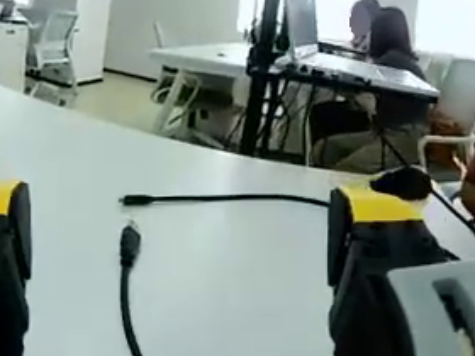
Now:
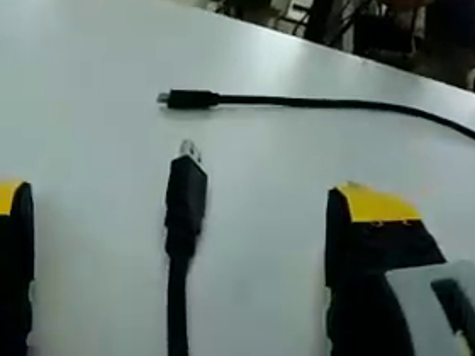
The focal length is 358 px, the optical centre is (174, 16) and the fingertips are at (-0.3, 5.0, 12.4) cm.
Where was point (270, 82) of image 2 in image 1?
[196, 185]
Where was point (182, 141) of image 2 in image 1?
[133, 223]
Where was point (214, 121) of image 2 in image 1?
[153, 212]
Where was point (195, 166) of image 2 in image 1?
[133, 231]
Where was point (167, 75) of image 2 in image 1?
[126, 186]
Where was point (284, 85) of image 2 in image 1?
[205, 187]
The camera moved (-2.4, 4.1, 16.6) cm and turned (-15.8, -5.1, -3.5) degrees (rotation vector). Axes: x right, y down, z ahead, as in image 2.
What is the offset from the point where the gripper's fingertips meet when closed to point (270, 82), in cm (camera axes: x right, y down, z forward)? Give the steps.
In image 1: (196, 185)
Lens distortion: too large to triangulate
Depth ~ 26.6 cm
Right of the camera ~ 7.4 cm
Down from the camera ~ 5.1 cm
From the fingertips = (right, down, depth) - fingertips = (7.4, 5.1, 26.6) - (-0.3, 5.0, 12.4) = (7.7, 0.1, 14.2) cm
Would closing now pinch that exact spot? no
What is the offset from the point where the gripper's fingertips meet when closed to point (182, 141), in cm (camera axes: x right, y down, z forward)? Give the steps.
In image 1: (133, 223)
Lens distortion: too large to triangulate
Depth ~ 17.6 cm
Right of the camera ~ 0.4 cm
Down from the camera ~ 6.4 cm
From the fingertips = (right, down, depth) - fingertips = (0.4, 6.4, 17.6) - (-0.3, 5.0, 12.4) = (0.7, 1.4, 5.2) cm
Would closing now pinch that exact spot? no
